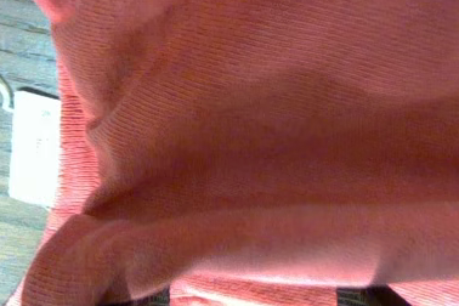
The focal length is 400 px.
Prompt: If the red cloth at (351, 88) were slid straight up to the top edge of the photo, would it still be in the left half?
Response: No

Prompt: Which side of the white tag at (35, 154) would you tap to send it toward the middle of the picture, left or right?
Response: Left

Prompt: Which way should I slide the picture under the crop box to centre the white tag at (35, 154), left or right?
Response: Right

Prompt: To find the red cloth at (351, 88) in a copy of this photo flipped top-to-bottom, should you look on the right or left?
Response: Right

